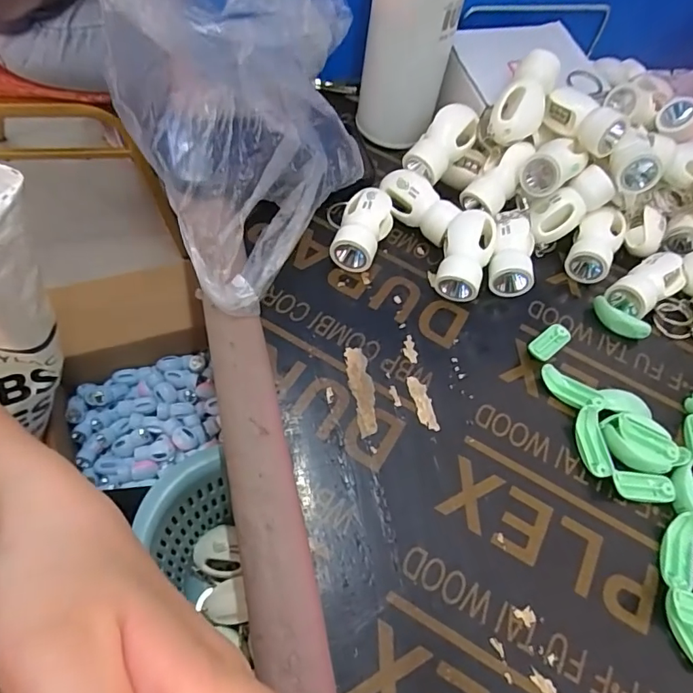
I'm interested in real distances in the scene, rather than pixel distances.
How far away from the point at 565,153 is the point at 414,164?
4.22 inches

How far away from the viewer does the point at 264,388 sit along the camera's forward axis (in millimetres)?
286

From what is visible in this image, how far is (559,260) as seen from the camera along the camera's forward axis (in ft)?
1.255

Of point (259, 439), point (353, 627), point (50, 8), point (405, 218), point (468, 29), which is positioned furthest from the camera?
point (50, 8)

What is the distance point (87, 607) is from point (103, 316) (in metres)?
0.868

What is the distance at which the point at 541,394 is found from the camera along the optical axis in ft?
1.046

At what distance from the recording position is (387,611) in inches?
9.63

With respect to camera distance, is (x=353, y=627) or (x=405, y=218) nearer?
(x=353, y=627)

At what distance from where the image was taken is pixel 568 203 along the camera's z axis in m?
0.365

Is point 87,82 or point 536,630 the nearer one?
point 536,630

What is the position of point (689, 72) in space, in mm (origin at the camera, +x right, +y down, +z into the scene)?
(373, -297, 538)

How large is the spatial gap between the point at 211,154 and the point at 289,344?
133 millimetres

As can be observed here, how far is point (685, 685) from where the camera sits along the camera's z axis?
0.239 meters

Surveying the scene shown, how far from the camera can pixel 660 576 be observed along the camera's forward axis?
264 millimetres

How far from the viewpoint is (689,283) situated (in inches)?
14.04

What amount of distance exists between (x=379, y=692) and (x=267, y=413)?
0.474 ft

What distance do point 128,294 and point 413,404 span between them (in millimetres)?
780

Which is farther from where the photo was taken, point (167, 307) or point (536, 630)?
point (167, 307)

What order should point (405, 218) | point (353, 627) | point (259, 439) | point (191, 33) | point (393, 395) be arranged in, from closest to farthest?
point (191, 33) < point (353, 627) < point (259, 439) < point (393, 395) < point (405, 218)

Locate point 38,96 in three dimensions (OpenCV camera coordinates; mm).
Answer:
(-523, -424, 872)

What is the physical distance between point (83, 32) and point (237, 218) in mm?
698

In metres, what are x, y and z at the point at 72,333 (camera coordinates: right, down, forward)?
(-0.478, -0.023, 0.893)

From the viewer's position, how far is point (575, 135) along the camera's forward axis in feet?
1.193
